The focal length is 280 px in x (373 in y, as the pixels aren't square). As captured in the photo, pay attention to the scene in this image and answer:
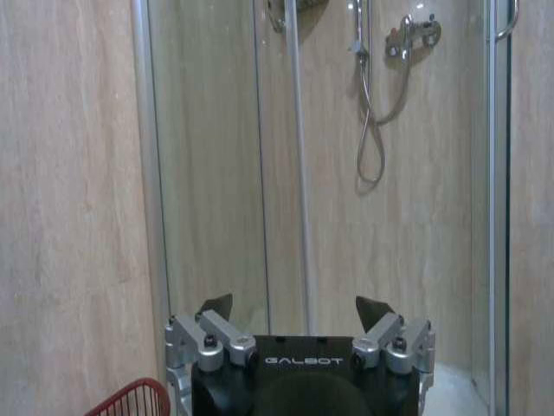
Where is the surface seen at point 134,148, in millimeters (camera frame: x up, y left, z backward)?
(128, 399, -772)

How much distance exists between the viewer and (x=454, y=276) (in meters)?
1.13

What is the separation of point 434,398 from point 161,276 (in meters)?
1.00

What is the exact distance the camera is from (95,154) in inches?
27.23

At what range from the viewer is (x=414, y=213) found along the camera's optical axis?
3.924 ft

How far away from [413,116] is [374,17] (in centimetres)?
38.4

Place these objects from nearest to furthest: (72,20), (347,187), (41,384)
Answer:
(41,384), (72,20), (347,187)

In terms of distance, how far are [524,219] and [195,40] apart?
1.20m

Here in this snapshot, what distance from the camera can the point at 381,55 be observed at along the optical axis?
1.25 meters

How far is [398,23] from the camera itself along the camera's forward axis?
121.5cm

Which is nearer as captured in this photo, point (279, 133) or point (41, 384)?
point (41, 384)

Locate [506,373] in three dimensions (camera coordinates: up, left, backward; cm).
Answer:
(-32.3, -60.3, -74.3)

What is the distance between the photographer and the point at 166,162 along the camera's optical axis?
2.595ft

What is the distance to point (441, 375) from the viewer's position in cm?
112.6

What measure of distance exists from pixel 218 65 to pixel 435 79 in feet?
3.08

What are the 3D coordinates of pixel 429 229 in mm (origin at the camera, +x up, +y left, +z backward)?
(-57, -623, -1168)

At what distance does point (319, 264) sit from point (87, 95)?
1065mm

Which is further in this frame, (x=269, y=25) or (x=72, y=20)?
(x=72, y=20)

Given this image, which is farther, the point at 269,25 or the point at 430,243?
the point at 430,243

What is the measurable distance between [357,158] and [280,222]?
1.404 feet

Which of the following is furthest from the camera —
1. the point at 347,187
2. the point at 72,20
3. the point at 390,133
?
the point at 347,187

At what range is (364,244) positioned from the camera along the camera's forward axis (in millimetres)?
1300

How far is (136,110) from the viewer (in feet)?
2.56
